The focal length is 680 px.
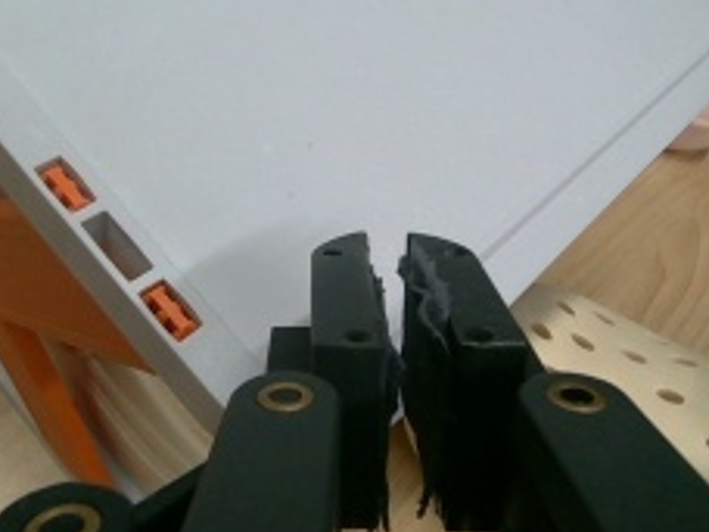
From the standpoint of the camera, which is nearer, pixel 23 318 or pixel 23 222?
pixel 23 222

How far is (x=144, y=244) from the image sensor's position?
10.4cm

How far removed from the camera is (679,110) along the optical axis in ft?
0.578

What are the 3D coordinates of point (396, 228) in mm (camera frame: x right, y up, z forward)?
(7, 7, 122)

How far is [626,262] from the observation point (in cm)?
39.9

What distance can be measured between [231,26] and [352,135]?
0.109ft

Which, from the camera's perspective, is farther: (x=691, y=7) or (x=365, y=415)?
(x=691, y=7)

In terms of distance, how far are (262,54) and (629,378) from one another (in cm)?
18.8

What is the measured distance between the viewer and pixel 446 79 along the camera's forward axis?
152 mm

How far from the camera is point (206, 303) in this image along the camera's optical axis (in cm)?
10.3

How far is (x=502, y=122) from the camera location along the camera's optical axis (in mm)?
151

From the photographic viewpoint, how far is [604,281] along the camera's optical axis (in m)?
0.385

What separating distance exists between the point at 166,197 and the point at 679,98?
136mm

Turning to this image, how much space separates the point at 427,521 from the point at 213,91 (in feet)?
0.702

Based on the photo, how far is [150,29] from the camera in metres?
0.128

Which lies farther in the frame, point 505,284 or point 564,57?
point 564,57

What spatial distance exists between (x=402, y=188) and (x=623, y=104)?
7.3cm

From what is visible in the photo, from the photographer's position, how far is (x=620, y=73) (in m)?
0.176

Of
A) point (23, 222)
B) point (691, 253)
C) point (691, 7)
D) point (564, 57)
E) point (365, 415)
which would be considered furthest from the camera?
point (691, 253)

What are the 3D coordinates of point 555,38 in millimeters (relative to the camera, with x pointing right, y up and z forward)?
(50, 57, 173)

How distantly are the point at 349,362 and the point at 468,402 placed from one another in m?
0.015

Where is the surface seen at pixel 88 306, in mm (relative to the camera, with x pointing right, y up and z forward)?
(-45, -7, 111)

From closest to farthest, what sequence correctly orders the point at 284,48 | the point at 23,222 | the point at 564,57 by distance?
the point at 23,222, the point at 284,48, the point at 564,57
